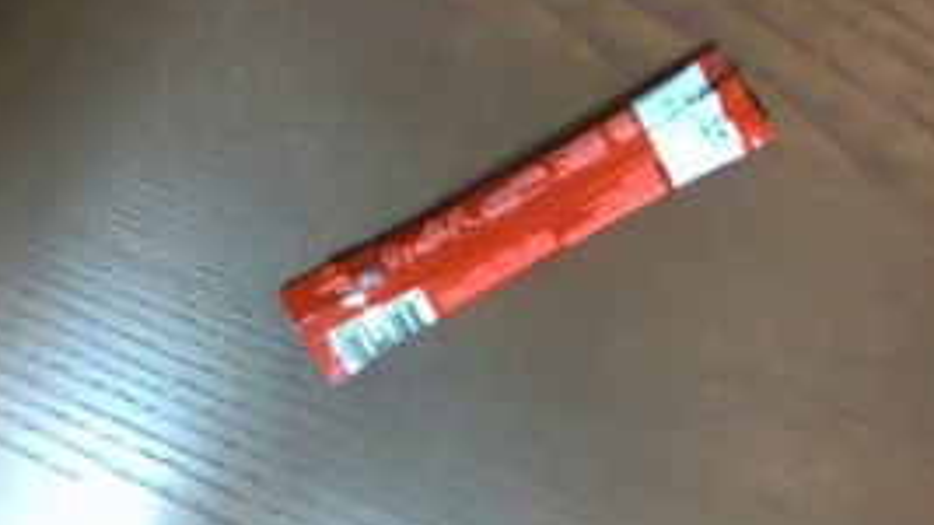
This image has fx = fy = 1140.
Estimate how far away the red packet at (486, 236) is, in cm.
35.5
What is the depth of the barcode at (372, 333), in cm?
35.8
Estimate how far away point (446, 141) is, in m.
0.354
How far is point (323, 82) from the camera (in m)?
0.347
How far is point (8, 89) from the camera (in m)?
0.337
